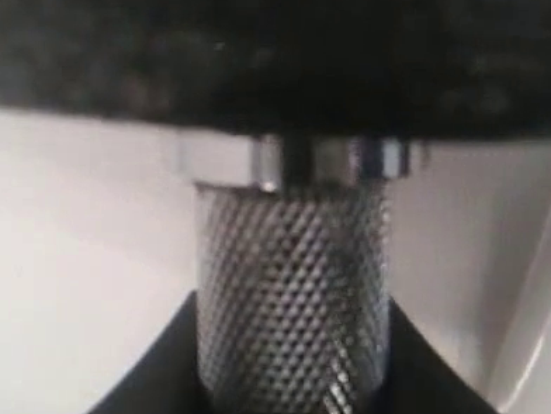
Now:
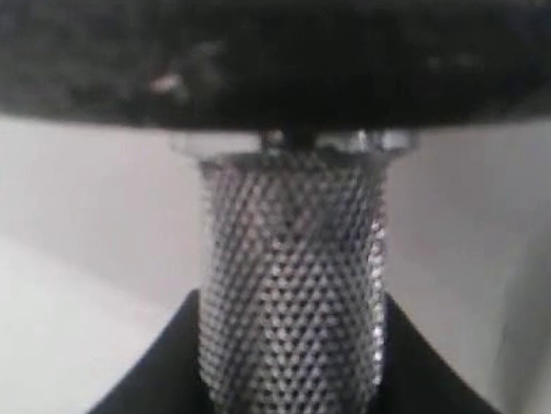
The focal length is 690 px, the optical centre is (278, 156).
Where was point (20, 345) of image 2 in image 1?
[38, 381]
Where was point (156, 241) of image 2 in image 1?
[148, 279]
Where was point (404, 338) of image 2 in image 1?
on the gripper
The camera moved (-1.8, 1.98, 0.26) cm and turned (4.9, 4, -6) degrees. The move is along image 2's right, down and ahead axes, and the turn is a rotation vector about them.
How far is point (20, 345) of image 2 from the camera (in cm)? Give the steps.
Match in image 1: (38, 381)
Lens distortion: small
Without the rotation = (38, 381) rotated by (-4.9, -4, 6) degrees = (-53, 425)
Shift in y = 425 − 345 = 80 px
Pixels from centre = 425 − 156 = 269 px
Depth = (focal length × move down − pixels from centre × move ahead) ÷ shift = (690 × 1.98 − 269 × 0.26) ÷ 80 = (1366.2 − 69.94) ÷ 80 = 1296.26 ÷ 80 = 16.2 cm
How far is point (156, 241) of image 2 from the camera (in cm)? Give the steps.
Match in image 1: (148, 279)
Lens distortion: small
Without the rotation = (148, 279) rotated by (-4.9, -4, 6) degrees = (79, 326)
Shift in y = 326 − 241 = 85 px
Pixels from centre = 326 − 156 = 170 px
Depth = (focal length × move down − pixels from centre × move ahead) ÷ shift = (690 × 1.98 − 170 × 0.26) ÷ 85 = (1366.2 − 44.2) ÷ 85 = 1322 ÷ 85 = 15.6 cm
